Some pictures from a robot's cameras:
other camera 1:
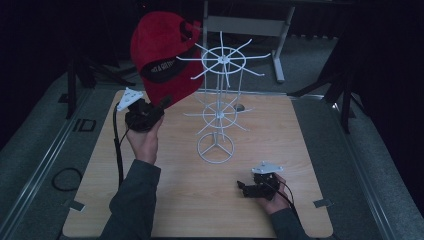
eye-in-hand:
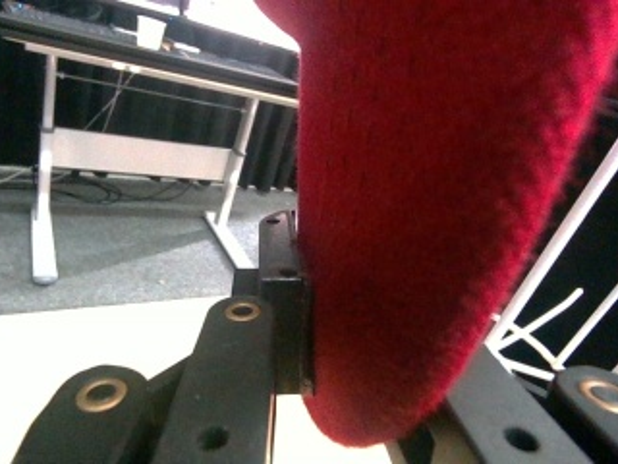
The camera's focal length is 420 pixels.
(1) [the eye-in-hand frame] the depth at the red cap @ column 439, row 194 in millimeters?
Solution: 54 mm
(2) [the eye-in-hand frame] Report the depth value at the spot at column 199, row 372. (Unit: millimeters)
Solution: 59 mm
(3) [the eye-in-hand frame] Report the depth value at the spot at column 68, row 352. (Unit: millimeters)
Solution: 366 mm
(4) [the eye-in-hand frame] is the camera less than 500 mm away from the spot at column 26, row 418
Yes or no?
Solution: yes
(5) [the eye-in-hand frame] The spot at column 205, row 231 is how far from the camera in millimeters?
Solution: 1845 mm
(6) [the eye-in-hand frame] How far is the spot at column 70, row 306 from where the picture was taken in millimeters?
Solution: 1184 mm
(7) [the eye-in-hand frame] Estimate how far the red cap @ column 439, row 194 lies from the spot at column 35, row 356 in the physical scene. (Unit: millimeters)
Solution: 409 mm
